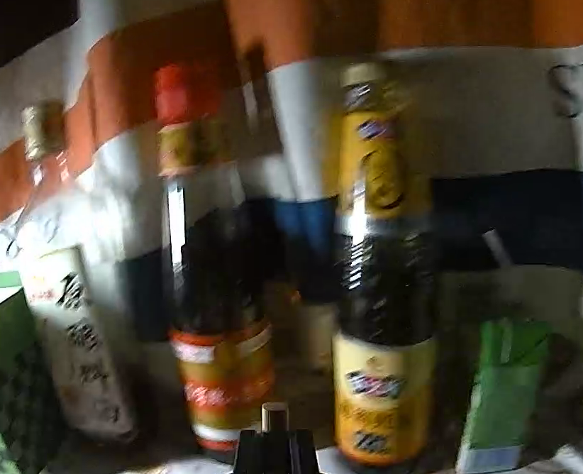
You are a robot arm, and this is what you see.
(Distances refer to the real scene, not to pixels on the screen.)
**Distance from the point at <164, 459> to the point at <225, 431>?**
Roughly 0.059 m

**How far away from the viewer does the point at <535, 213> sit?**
Roughly 0.236 m

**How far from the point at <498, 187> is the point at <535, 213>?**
Roughly 0.028 m

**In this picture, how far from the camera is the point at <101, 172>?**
Roughly 0.266 m

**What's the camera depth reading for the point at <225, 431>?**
Roughly 0.260 m

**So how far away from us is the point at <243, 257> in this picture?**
Roughly 0.256 m

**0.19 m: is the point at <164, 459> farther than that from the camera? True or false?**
True

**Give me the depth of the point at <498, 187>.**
Roughly 0.238 m

